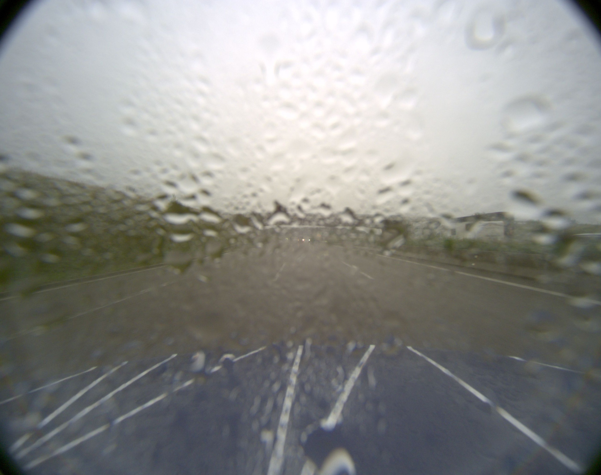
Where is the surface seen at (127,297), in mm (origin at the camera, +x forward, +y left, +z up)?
(6528, 5387, -1784)

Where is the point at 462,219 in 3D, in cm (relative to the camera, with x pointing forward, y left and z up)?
(2493, -1898, 244)

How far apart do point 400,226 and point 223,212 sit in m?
57.7

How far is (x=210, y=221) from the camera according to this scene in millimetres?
48138

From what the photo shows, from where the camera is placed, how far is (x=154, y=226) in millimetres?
24572

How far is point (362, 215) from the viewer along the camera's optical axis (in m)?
66.2

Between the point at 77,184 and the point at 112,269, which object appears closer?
the point at 112,269

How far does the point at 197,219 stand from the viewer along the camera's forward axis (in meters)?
41.1

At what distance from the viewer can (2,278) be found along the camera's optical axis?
919cm

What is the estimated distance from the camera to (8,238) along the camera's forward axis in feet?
35.9

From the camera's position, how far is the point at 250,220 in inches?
2772

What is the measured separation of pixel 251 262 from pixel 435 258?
11.5 meters

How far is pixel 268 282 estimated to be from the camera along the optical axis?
808cm

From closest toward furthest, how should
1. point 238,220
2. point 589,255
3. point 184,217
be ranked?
point 589,255 < point 184,217 < point 238,220

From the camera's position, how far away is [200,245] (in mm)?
29182

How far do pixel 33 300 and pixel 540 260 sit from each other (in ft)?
52.8

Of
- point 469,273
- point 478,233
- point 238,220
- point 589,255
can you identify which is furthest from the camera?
point 238,220

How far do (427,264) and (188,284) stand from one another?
1228 centimetres

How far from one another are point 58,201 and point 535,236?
37.4 meters

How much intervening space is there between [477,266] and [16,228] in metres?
23.8

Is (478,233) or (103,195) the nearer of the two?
(478,233)

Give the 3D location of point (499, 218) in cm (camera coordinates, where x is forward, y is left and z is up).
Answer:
(1998, -1869, 205)

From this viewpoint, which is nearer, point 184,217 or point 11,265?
point 11,265
